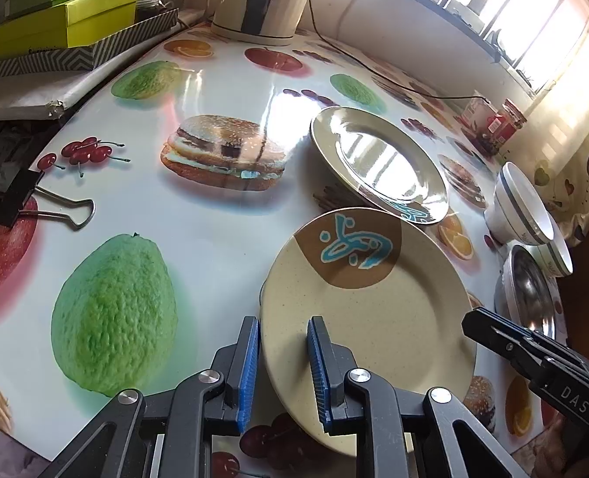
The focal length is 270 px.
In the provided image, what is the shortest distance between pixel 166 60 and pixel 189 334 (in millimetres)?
304

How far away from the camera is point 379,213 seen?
0.540 ft

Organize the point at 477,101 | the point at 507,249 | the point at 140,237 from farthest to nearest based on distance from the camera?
1. the point at 477,101
2. the point at 507,249
3. the point at 140,237

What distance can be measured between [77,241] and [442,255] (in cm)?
23.7

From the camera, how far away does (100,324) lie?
0.105 meters

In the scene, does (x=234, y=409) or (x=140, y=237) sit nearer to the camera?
(x=234, y=409)

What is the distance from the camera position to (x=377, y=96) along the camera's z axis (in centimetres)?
35.0

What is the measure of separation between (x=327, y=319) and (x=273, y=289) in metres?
0.036

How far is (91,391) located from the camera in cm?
8.7

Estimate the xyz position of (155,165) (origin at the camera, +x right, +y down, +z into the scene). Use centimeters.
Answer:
(-9.6, -5.3, 16.5)

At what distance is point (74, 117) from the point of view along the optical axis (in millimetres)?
163

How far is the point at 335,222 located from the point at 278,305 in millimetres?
60

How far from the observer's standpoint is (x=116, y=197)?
14.3 cm

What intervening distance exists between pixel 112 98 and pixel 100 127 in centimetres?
4.8

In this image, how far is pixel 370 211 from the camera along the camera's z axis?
16.3cm

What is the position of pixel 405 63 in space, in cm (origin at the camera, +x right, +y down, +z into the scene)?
(28.4, -44.8, 52.9)

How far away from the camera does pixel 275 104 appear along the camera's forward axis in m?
0.244

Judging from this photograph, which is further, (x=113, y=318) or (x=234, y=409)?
(x=113, y=318)

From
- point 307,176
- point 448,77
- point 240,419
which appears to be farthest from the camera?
point 448,77

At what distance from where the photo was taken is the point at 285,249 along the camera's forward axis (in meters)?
0.135

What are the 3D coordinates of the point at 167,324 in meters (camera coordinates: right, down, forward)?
(-0.063, 0.042, 0.119)

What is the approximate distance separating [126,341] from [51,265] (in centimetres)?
6.8

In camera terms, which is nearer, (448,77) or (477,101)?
(477,101)
